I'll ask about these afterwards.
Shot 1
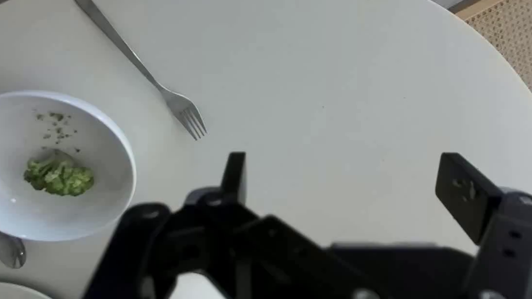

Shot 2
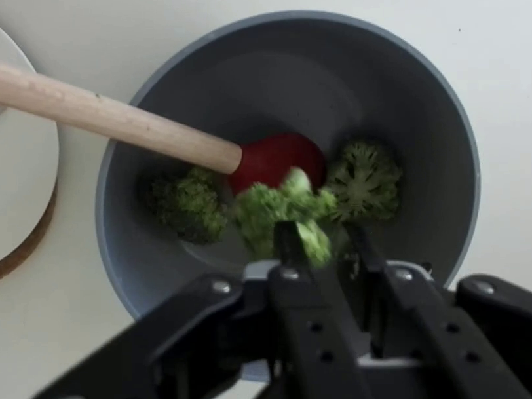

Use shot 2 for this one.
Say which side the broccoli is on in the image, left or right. Right.
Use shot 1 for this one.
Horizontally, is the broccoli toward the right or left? Left.
